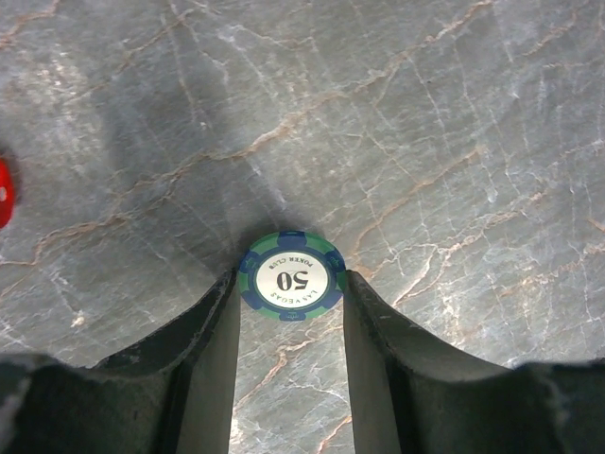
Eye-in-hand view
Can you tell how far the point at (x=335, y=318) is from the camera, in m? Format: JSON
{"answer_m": 0.176}

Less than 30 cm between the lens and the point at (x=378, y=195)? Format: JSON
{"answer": true}

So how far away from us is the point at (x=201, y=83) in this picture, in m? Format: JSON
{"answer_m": 0.118}

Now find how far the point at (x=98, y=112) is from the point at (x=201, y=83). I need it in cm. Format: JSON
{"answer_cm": 3.0}

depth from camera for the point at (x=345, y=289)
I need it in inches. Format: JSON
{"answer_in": 5.3}

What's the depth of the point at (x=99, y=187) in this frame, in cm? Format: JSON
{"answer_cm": 12.2}

